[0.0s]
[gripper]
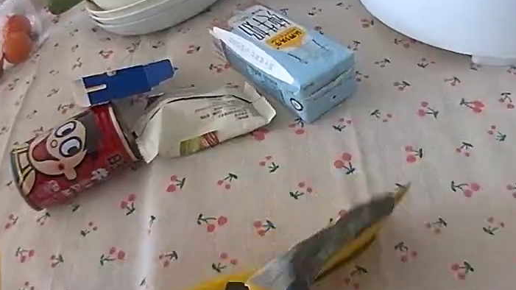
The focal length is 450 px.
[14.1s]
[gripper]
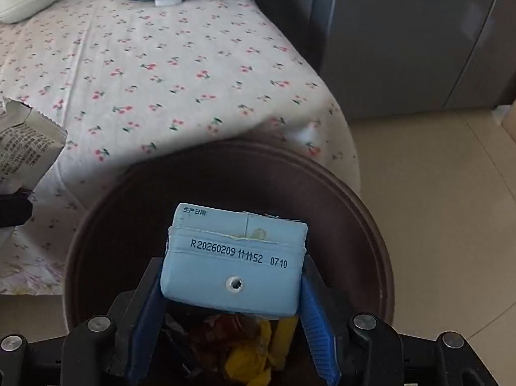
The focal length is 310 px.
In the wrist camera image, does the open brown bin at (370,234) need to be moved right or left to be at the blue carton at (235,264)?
Left
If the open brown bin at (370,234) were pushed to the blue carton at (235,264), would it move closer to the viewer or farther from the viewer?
Closer
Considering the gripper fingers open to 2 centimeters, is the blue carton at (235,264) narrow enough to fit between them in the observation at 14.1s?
No
